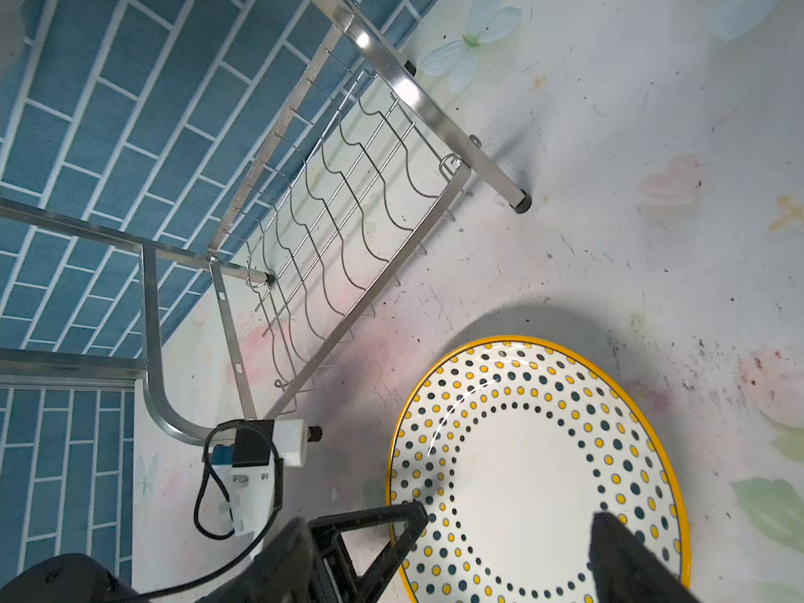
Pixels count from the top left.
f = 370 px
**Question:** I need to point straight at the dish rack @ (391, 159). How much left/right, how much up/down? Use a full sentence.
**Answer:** To face the dish rack @ (391, 159) head-on, the hand should translate 6.2 centimeters left and 5.1 centimeters up.

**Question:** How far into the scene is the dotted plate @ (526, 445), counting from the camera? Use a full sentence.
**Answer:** In this image, the depth of the dotted plate is roughly 27.2 centimeters.

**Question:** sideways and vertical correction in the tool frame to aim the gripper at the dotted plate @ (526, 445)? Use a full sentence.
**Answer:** The sideways and vertical offset from the gripper's axis to the dotted plate @ (526, 445) is 6.0 centimeters right and 11.1 centimeters down.

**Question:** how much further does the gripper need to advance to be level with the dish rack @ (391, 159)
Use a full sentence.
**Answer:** Looking down the gripper's axis, the fingertips are behind the dish rack @ (391, 159) by 39.0 centimeters.

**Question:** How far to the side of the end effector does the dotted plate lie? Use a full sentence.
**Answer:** In the left-right direction, the dotted plate is displaced from the claw by 6.0 centimeters right.

